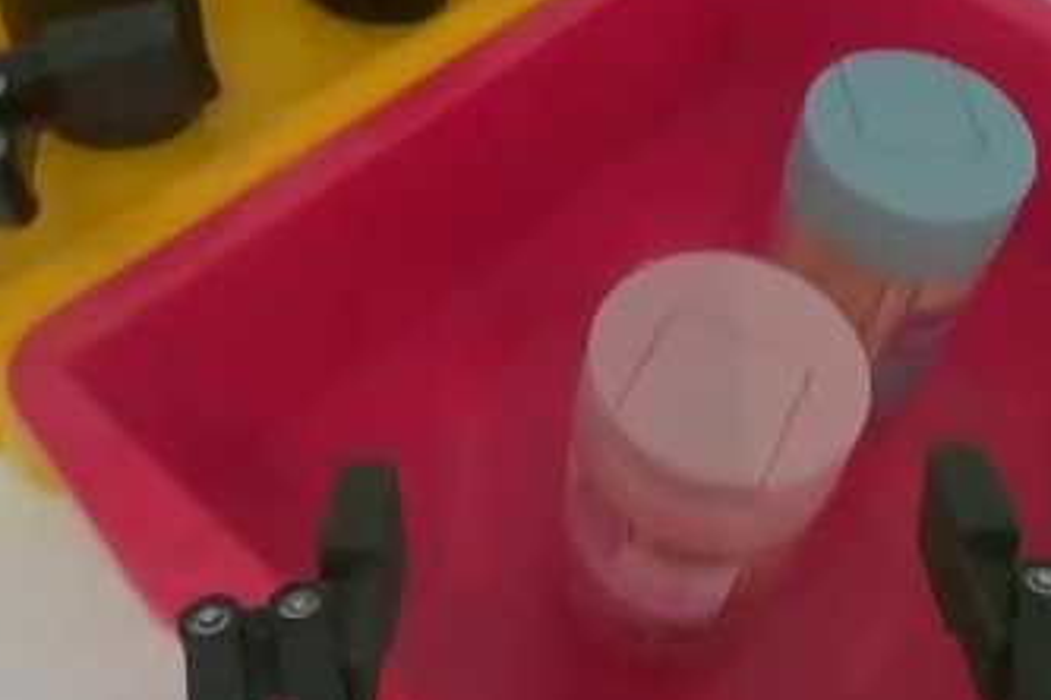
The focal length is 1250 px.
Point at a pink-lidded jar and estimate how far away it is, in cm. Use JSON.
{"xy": [718, 405], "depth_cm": 20.3}
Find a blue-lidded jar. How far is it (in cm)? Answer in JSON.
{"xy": [913, 168], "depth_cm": 24.6}
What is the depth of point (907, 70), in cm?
26.3
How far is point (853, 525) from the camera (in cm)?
28.1
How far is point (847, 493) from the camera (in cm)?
28.6
